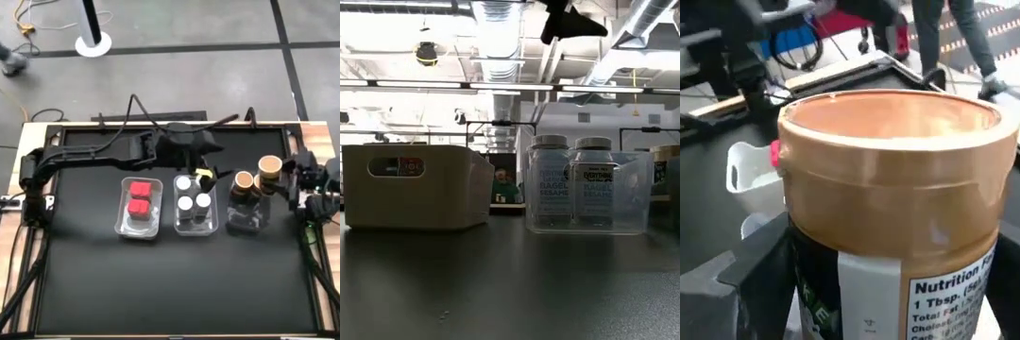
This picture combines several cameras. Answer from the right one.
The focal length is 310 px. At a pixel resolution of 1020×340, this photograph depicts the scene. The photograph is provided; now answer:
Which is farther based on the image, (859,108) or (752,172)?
(752,172)

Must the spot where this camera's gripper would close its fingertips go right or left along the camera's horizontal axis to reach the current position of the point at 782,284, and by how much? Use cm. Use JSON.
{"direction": "left", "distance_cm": 3.2}

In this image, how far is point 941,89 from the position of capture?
2.457ft

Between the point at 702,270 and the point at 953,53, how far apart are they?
3241 millimetres

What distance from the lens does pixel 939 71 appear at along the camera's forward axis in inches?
28.49

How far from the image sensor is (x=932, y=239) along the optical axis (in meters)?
0.062

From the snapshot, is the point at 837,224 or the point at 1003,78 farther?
the point at 1003,78

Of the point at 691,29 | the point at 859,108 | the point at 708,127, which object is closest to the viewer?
the point at 859,108

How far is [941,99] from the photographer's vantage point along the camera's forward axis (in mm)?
92

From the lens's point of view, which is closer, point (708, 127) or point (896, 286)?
point (896, 286)

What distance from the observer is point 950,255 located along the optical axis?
0.214ft

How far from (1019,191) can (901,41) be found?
2703mm

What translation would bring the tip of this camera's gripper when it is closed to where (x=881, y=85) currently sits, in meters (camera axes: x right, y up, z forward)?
(0.070, 0.238, 0.681)

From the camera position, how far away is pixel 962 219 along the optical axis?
0.205ft

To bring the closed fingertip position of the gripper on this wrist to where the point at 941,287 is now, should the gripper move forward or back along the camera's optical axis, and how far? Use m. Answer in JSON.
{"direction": "back", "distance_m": 0.041}

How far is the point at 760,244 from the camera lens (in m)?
0.077

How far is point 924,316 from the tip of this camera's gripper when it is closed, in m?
0.043

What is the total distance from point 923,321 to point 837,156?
44 millimetres

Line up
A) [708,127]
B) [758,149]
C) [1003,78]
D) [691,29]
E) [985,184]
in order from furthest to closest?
[1003,78] → [691,29] → [708,127] → [758,149] → [985,184]

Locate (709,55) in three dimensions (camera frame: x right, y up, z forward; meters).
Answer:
(-0.435, 0.356, 0.952)

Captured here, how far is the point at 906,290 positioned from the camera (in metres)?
0.066

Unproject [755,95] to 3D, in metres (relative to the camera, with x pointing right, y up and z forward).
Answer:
(-0.233, 0.183, 0.757)

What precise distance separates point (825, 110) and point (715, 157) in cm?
65.2

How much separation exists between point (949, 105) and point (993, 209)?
0.034 m

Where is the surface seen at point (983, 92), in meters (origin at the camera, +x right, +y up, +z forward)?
(1.024, 0.596, 2.312)

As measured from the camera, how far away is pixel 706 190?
1.936ft

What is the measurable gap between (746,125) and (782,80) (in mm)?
205
